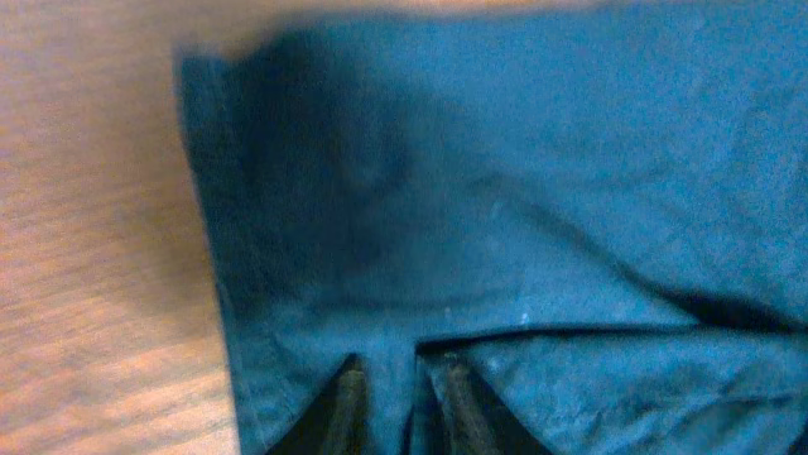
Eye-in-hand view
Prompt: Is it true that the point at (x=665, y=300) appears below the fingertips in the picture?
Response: No.

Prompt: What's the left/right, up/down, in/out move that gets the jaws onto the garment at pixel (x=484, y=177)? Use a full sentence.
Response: Using the gripper's own axes, the move from the fingertips to the garment at pixel (x=484, y=177) is 3.0 centimetres to the right, 2.1 centimetres up and 7.7 centimetres forward.

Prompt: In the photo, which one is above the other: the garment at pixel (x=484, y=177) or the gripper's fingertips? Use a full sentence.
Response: In the photo, the garment at pixel (x=484, y=177) is above the gripper's fingertips.

